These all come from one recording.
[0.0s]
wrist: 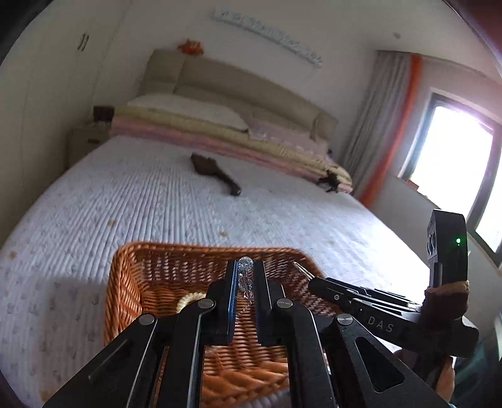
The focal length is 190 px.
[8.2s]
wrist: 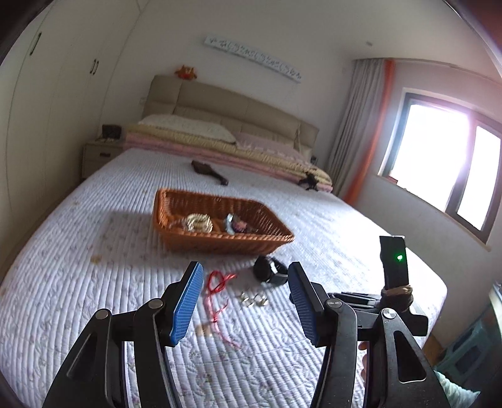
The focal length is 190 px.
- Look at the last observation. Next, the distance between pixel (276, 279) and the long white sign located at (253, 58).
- ~210.2 centimeters
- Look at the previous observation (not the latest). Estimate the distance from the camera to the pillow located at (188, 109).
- ~92.0 centimeters
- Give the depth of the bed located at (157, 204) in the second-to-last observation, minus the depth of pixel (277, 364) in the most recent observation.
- 20.5 centimeters
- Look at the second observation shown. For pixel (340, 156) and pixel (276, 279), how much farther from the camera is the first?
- ~191.3 centimeters
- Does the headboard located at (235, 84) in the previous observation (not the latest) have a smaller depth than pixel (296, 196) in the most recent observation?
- nope
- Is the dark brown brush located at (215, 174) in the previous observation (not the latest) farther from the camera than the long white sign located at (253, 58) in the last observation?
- nope
